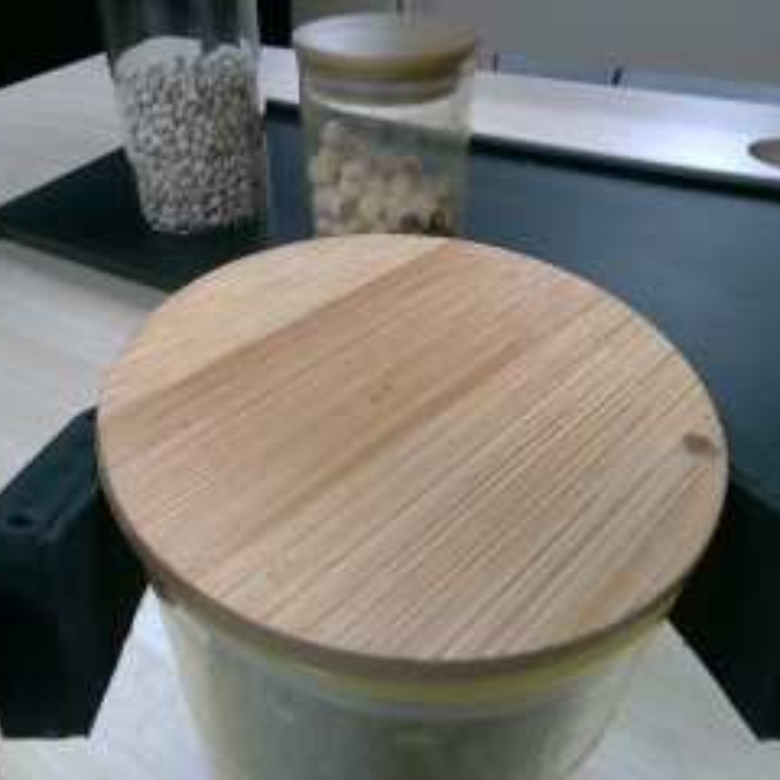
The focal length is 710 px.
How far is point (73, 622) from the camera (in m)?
0.074
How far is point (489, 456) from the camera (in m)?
0.078
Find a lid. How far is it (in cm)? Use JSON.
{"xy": [411, 437], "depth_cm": 8.0}
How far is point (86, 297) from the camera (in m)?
0.346
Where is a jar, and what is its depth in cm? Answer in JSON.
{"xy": [180, 40], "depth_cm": 30.8}
